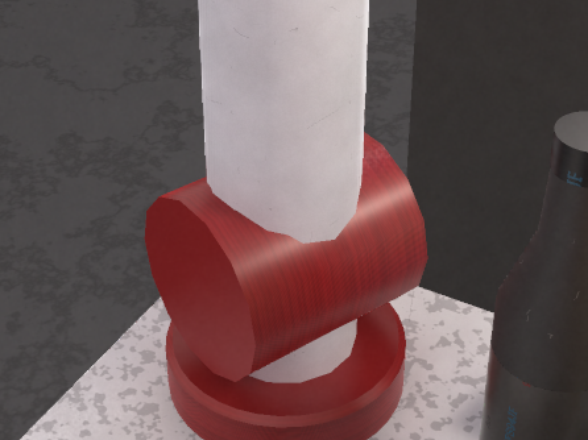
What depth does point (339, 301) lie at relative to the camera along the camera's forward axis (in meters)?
0.64

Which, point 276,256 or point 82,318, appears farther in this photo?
point 82,318

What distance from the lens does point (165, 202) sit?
2.089 ft

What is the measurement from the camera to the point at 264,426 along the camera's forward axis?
0.66 m

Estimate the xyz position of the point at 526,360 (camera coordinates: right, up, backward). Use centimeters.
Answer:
(10.1, -6.1, -55.7)

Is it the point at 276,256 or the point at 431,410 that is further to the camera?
the point at 431,410

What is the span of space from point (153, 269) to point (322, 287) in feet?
0.34

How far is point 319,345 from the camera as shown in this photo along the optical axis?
66.7 cm

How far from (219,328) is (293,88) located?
14.0 centimetres

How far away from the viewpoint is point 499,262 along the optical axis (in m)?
1.15

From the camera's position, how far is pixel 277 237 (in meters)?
0.61

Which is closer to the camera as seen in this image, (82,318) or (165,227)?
(165,227)

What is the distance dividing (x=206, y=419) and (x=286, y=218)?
13.1 centimetres

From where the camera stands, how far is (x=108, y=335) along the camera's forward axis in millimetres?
1685

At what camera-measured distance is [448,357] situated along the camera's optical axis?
2.435 feet

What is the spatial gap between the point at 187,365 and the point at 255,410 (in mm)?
49

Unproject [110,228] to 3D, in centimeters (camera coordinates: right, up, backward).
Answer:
(-26.8, -1.2, -186.5)
